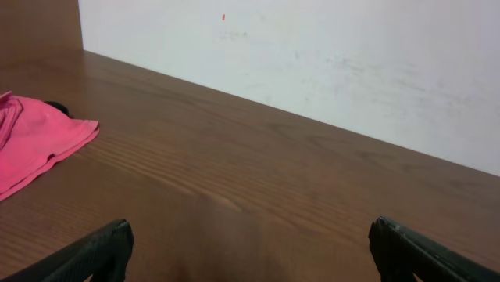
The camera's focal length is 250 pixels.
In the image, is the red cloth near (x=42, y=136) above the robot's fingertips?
Yes.
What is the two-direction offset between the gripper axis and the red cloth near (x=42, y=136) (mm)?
Left by 279 mm, down by 70 mm.
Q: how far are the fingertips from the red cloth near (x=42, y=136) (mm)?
Roughly 369 mm.
